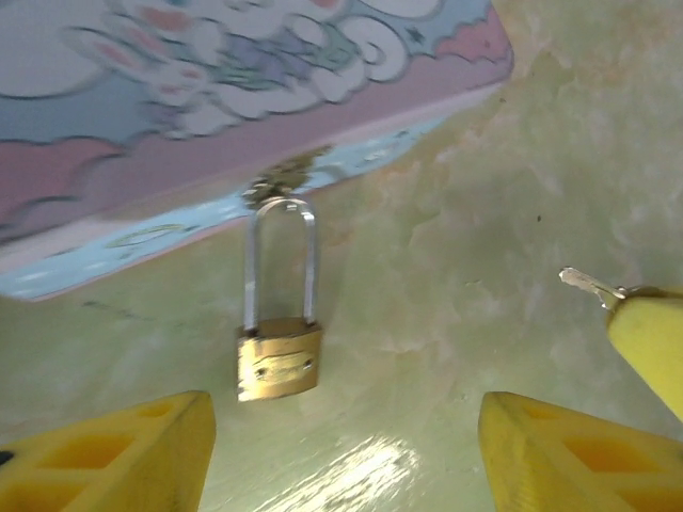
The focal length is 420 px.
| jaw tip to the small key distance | 4 inches. |
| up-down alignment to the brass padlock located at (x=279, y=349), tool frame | 1 inch down. |
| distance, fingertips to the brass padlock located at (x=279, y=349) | 2 inches. |
